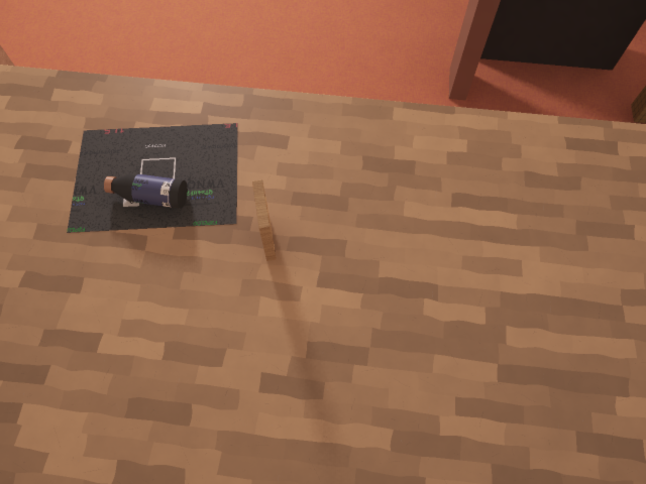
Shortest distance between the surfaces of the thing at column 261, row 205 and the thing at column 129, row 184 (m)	0.143
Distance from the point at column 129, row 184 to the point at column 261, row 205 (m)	0.272
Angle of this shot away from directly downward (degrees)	26
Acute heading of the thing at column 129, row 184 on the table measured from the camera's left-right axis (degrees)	9
